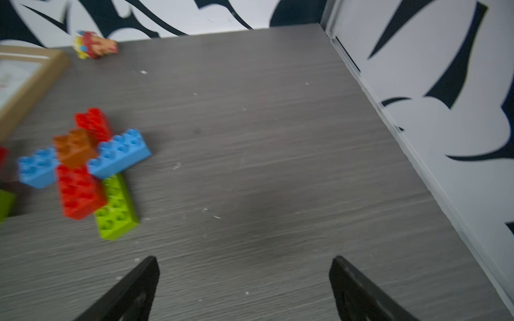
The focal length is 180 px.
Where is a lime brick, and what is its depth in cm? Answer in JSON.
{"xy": [116, 218], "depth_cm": 20.5}
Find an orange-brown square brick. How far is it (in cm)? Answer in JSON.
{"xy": [75, 145], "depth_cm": 21.0}
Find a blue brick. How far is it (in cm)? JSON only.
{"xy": [122, 152], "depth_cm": 22.0}
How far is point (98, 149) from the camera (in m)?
0.224
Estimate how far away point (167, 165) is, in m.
0.258
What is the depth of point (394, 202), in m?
0.233
